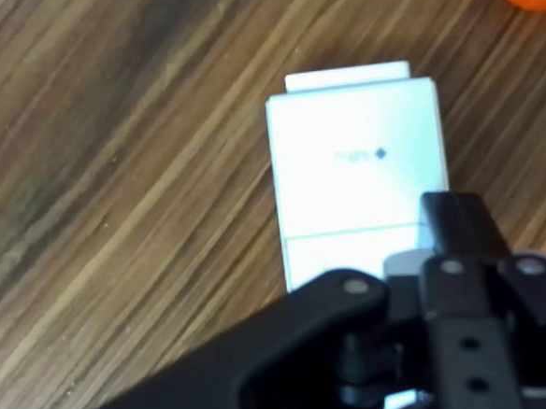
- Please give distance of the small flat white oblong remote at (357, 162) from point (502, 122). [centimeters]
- about 4.4 cm
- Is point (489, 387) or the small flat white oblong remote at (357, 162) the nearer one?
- point (489, 387)
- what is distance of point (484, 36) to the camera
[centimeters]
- about 18.7 cm
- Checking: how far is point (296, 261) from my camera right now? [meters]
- about 0.182 m
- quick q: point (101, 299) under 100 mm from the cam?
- nope
